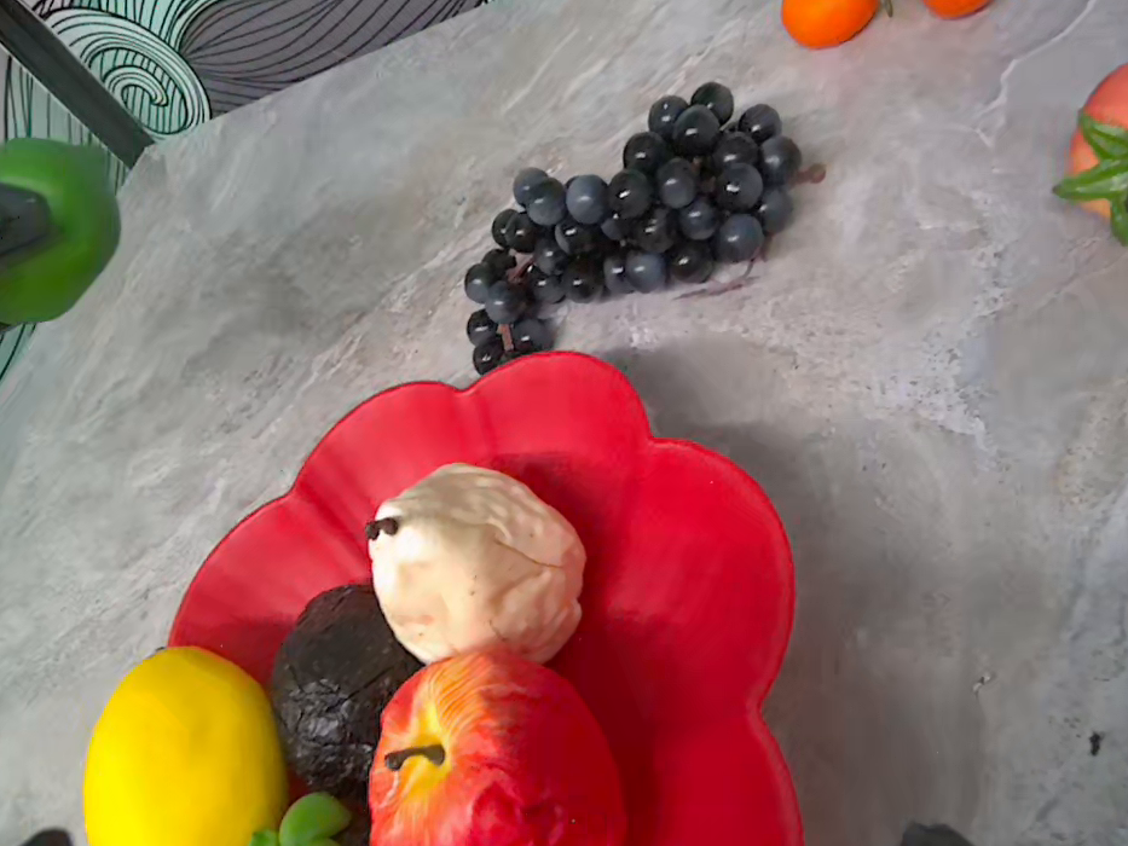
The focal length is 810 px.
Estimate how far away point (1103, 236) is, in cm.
27.7
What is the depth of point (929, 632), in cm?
24.0
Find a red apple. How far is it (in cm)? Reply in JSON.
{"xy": [496, 783], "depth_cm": 20.6}
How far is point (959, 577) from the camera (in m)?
0.244
